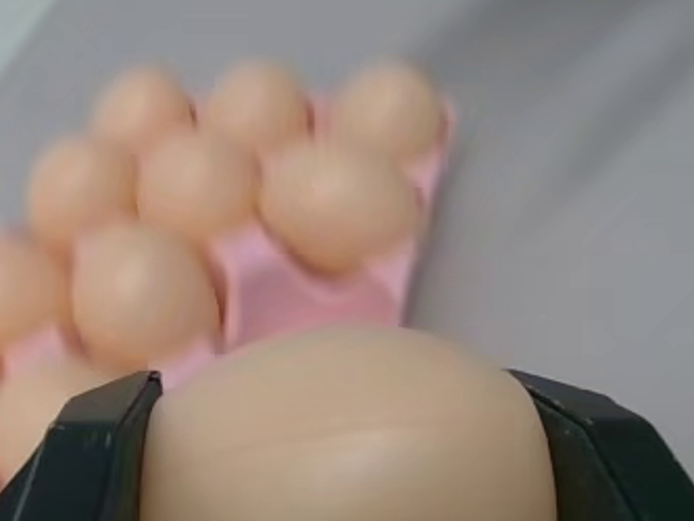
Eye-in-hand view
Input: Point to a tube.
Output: not in frame
